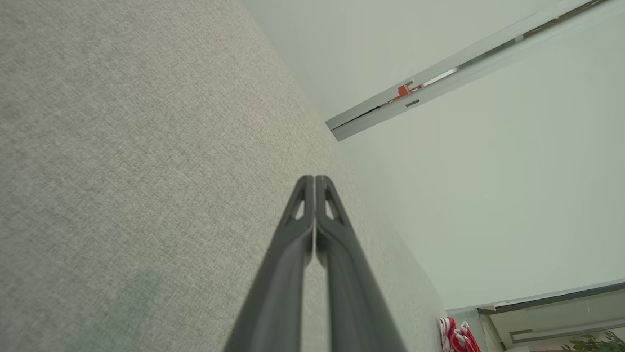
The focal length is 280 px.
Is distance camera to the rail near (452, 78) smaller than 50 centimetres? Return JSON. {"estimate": false}
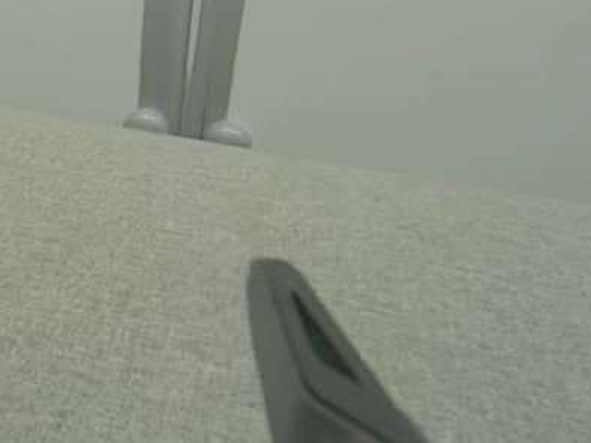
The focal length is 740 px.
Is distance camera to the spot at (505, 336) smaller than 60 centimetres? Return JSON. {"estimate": true}
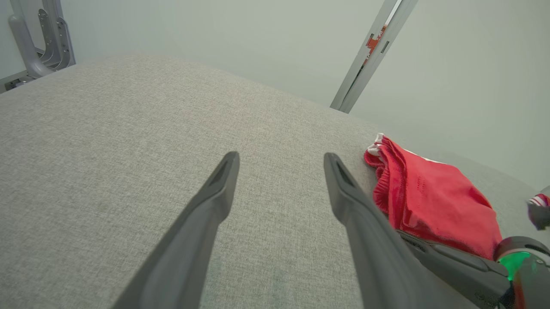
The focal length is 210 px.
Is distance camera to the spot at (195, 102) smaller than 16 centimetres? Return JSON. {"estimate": false}
